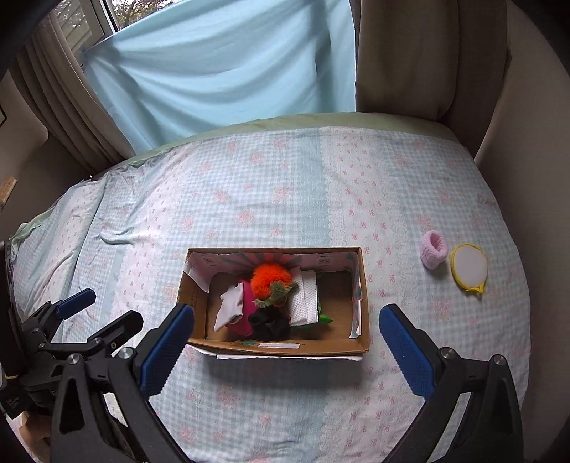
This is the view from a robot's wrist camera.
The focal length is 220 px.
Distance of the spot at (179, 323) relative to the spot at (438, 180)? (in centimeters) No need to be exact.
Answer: 64 cm
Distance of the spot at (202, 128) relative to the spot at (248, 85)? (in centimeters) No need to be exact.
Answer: 35 cm
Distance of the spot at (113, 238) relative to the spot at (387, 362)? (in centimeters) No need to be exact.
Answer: 86 cm
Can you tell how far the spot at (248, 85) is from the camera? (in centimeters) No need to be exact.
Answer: 76 cm
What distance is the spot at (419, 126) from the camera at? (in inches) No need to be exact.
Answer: 23 in
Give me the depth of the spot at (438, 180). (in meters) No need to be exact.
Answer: 0.47 m
